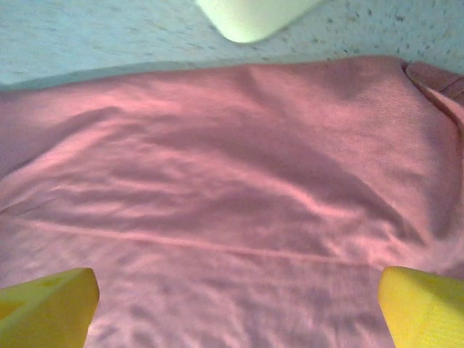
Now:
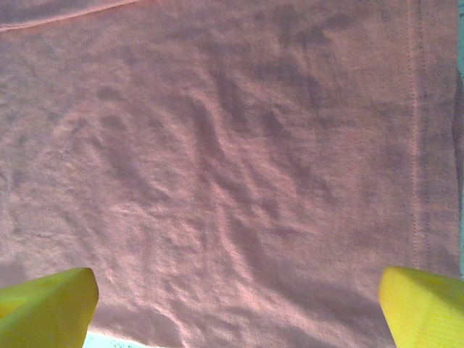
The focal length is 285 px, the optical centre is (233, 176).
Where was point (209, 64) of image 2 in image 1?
[244, 318]
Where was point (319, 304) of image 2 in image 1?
out of view
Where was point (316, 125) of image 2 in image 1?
out of view
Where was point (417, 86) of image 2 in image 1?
out of view
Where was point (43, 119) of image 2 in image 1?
hidden
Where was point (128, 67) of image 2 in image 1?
[163, 295]
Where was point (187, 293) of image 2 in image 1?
out of view
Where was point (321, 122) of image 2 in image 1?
out of view
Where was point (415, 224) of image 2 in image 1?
out of view
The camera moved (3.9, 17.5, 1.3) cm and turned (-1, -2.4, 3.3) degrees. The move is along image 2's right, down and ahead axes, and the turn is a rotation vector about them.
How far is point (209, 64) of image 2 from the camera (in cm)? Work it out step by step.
Same point in image 1: (244, 318)
Lens distortion: small
With the camera's turn undone = (244, 318) rotated by (1, 2.4, -3.3) degrees = (264, 311)
Disparity in y = 311 - 64 = 247 px
Pixels from centre = 311 - 176 = 135 px
Depth = (focal length · move down - pixels from centre · move ahead) / disparity = (285 · 17.5 - 135 · 1.3) / 247 = (4987.5 - 175.5) / 247 = 4812 / 247 = 19.5 cm
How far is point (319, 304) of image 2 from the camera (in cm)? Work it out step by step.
Same point in image 1: out of view, so can't triangulate
Estimated depth ≈ 18.2 cm
